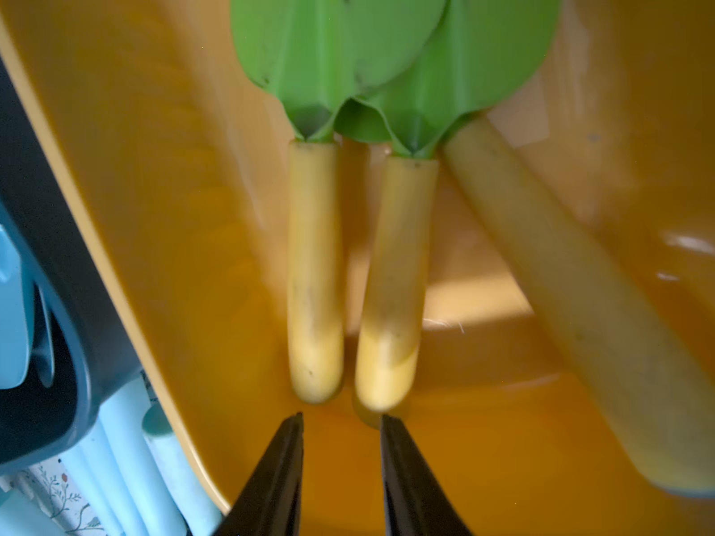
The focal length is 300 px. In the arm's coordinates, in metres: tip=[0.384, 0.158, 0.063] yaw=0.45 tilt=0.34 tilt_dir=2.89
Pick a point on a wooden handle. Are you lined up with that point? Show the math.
Wooden handle: at (314, 289)
Going straight down, the gripper lands at: (363, 385)
Error right in the picture ≈ -0.018 m
Error up in the picture ≈ 0.036 m
Picture right, in the arm's axes = (cos(yaw), sin(yaw)) = (cos(0.45), sin(0.45)) = (0.900, 0.435)
Picture up, in the arm's axes = (-sin(yaw), cos(yaw)) = (-0.435, 0.900)
Move = error right * picture right + error up * picture up = -0.018 * (0.900, 0.435) + 0.036 * (-0.435, 0.900) = (-0.032, 0.025) m
Target = tip + move = (0.384, 0.158) + (-0.032, 0.025) = (0.352, 0.183) m
Length of the move = sqrt((-0.032)^2 + 0.025^2) = 0.041 m
Lined up (within 0.02 m)? 0.041 >= 0.02, so no
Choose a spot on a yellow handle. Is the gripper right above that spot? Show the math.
Yellow handle: at (392, 315)
Going straight down, the gripper lands at: (363, 385)
Error right in the picture ≈ 0.010 m
Error up in the picture ≈ 0.031 m
Picture right, in the arm's axes = (cos(yaw), sin(yaw)) = (cos(0.45), sin(0.45)) = (0.900, 0.435)
Picture up, in the arm's axes = (-sin(yaw), cos(yaw)) = (-0.435, 0.900)
Move = error right * picture right + error up * picture up = 0.010 * (0.900, 0.435) + 0.031 * (-0.435, 0.900) = (-0.004, 0.032) m
Target = tip + move = (0.384, 0.158) + (-0.004, 0.032) = (0.380, 0.190) m
Length of the move = sqrt((-0.004)^2 + 0.032^2) = 0.032 m
Lined up (within 0.02 m)? 0.032 >= 0.02, so no
